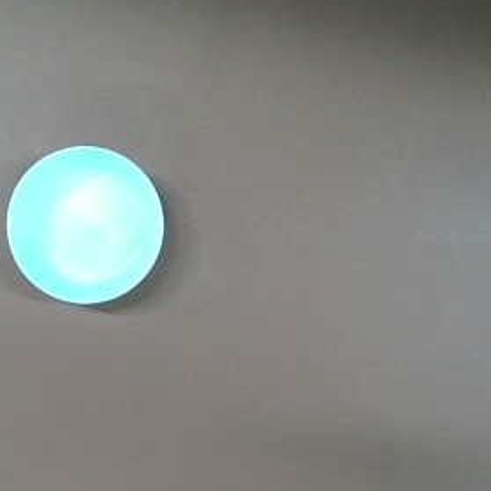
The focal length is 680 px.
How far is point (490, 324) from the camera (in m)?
0.57
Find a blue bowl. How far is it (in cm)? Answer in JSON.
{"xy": [87, 226], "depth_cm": 55.8}
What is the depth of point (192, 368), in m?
0.57
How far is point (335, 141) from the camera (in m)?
0.56
